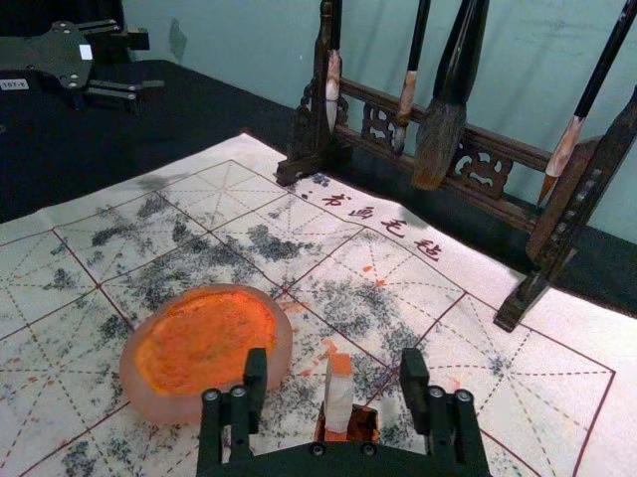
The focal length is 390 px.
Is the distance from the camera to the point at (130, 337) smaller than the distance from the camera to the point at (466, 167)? yep
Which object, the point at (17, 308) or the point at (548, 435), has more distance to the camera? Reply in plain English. The point at (17, 308) lies farther out.
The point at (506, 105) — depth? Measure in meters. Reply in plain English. Depth: 0.380 metres.
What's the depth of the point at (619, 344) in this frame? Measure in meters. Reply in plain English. It's about 0.258 metres away.
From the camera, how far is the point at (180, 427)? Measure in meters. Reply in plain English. Roughly 0.216 metres.
